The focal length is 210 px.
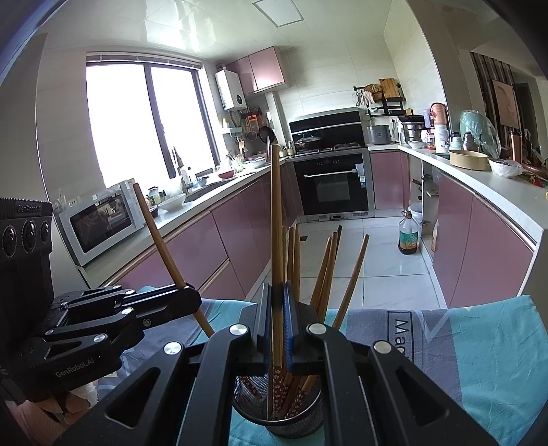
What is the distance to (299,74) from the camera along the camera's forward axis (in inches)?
79.26

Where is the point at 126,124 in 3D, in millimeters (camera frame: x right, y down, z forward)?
(-1117, -849, 1109)

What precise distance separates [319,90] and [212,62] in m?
1.335

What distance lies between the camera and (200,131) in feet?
6.329

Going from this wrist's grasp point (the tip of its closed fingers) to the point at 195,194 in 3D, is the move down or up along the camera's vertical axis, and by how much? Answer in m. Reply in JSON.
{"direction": "up", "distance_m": 0.350}

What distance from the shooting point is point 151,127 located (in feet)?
4.386

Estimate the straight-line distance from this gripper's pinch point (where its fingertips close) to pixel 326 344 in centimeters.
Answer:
6.4

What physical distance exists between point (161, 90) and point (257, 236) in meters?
1.632

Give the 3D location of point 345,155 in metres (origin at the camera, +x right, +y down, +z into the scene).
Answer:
(0.698, -0.808, 1.900)

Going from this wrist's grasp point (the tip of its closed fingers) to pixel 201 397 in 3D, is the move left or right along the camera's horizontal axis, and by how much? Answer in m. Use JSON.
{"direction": "left", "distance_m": 0.021}

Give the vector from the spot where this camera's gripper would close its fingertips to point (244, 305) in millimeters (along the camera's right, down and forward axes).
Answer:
(-58, 86, 232)

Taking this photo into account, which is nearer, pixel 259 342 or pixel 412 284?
pixel 259 342

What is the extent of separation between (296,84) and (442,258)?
7.987 feet

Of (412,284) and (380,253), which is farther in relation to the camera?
(380,253)

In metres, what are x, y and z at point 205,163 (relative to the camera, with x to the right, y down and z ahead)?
(-0.738, -0.776, 2.044)

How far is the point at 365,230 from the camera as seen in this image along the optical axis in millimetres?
1921

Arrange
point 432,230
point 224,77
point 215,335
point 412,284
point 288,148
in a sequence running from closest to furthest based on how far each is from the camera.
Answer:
point 215,335 < point 412,284 < point 432,230 < point 224,77 < point 288,148

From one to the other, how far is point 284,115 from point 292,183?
970mm

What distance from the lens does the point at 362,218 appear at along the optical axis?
2159 mm

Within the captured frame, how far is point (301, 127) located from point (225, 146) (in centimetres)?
94.0

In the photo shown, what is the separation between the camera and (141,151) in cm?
128.2

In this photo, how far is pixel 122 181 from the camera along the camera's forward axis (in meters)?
0.710

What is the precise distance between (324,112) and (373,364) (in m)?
2.581

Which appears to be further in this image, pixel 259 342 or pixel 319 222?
pixel 319 222

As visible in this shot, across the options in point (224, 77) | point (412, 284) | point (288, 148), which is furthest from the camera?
point (288, 148)

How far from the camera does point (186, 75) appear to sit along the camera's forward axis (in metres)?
1.606

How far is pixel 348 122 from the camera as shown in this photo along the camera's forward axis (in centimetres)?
204.5
